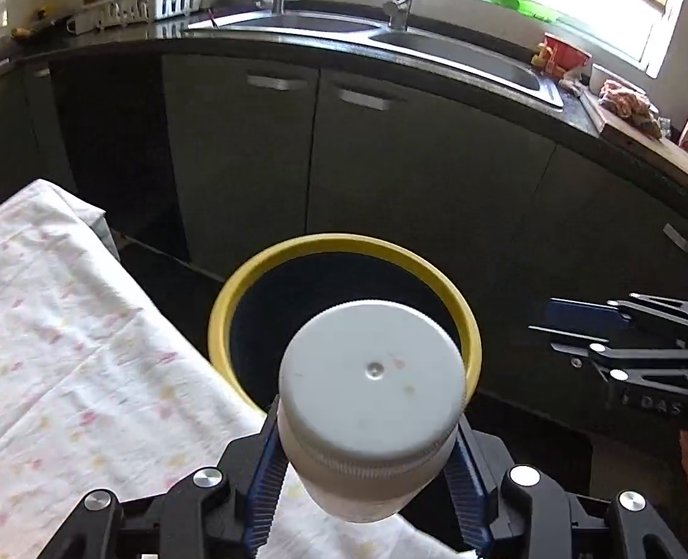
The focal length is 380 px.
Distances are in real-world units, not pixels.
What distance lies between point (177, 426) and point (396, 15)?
976 millimetres

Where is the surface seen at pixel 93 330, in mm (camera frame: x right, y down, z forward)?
(-179, 32, 226)

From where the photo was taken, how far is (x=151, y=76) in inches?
27.82

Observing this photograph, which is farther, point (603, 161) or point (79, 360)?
point (603, 161)

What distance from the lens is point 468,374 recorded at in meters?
0.292

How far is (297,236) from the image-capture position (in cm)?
86.1

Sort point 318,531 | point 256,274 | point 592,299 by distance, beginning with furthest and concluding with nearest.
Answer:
point 592,299 → point 256,274 → point 318,531

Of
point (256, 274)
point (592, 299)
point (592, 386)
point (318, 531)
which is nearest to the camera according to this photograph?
point (318, 531)

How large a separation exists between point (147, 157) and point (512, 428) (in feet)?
4.097

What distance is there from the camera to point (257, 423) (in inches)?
7.90

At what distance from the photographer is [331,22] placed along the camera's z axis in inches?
33.13

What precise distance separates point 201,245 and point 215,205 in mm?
190

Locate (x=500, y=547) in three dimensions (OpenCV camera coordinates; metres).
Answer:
(0.030, 0.051, 0.055)

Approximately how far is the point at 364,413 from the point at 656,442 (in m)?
1.336

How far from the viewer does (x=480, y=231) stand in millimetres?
652

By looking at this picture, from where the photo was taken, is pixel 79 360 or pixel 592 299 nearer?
pixel 79 360

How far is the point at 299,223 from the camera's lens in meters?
0.833

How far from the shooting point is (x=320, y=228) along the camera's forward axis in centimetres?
81.4

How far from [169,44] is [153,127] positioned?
0.240m

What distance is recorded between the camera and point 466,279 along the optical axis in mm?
736

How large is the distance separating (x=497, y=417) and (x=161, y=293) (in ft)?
3.507

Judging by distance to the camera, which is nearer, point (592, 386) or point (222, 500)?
point (222, 500)

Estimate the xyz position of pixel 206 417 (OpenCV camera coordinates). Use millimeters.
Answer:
(-80, 78, 198)
